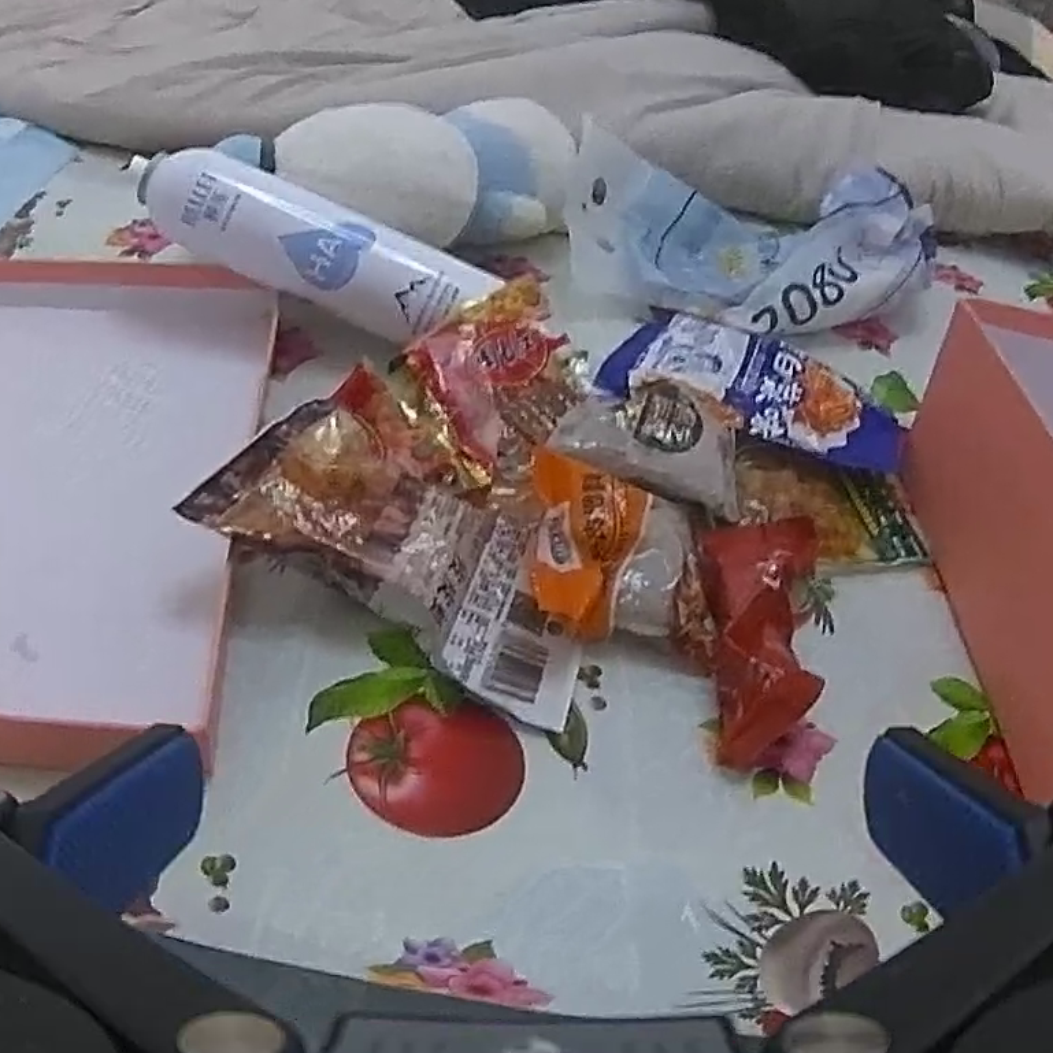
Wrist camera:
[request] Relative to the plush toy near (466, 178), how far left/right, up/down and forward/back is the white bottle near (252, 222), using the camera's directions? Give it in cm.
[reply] left: 11.3 centimeters; down: 4.7 centimeters; back: 8.1 centimeters
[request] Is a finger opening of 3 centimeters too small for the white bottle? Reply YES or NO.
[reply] YES
